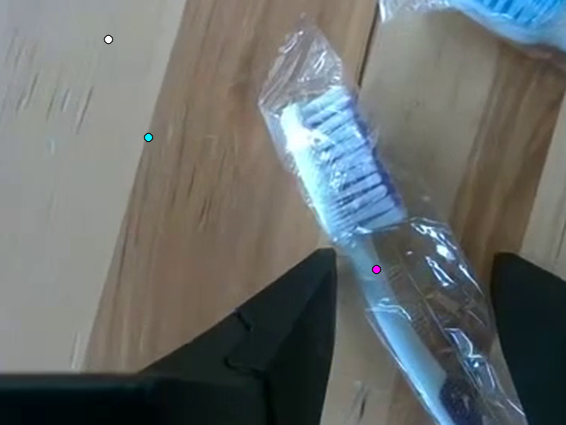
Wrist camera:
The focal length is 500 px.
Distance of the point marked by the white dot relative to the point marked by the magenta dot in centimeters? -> The point marked by the magenta dot and the point marked by the white dot are 8.0 cm apart.
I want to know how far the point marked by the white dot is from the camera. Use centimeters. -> From the viewpoint of this photo, the point marked by the white dot is 12.0 cm away.
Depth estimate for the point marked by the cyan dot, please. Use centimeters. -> From the viewpoint of this photo, the point marked by the cyan dot is 11.8 cm away.
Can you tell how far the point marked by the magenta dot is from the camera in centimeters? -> The point marked by the magenta dot has a depth from the camera of 10.7 cm.
